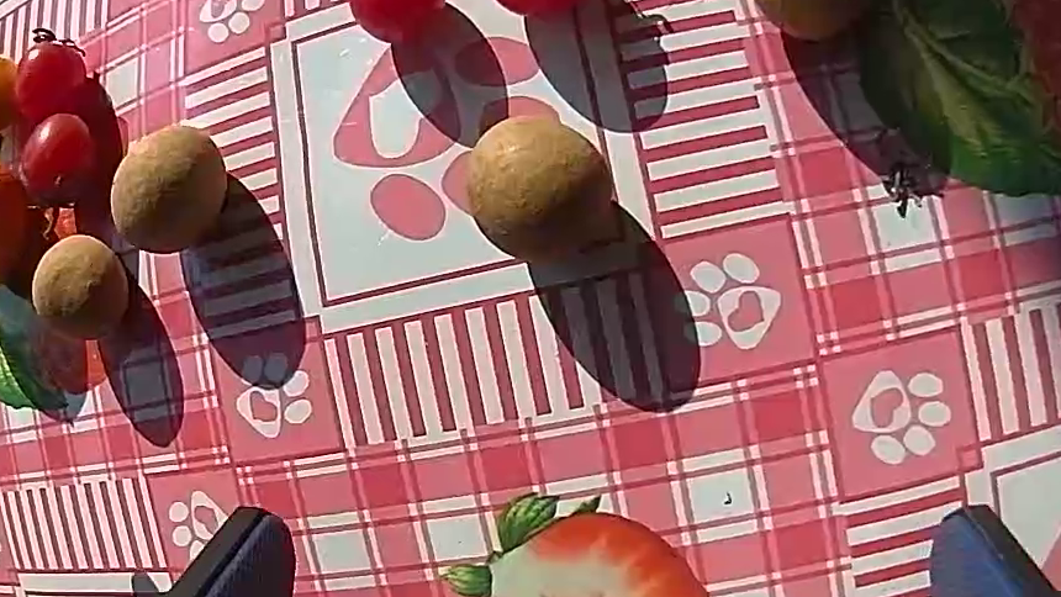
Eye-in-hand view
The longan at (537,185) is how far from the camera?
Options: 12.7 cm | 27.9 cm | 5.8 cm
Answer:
12.7 cm
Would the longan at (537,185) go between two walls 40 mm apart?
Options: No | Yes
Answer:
Yes
